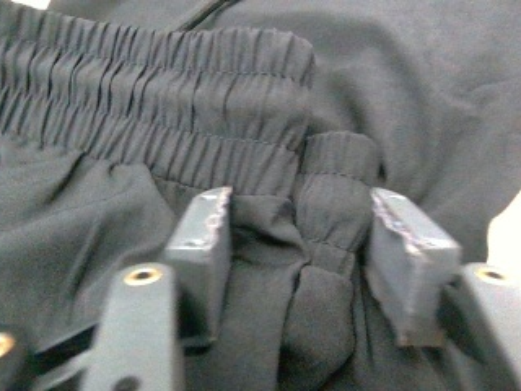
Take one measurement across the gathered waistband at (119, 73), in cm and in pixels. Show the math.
Real size ≈ 5.5 cm
Endpoints: (109, 159), (125, 26)
Size in the image = √((125 - 109)² + (159 - 26)²) = 134 px
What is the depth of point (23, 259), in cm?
9.8
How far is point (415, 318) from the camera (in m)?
0.071
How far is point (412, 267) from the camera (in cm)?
6.9
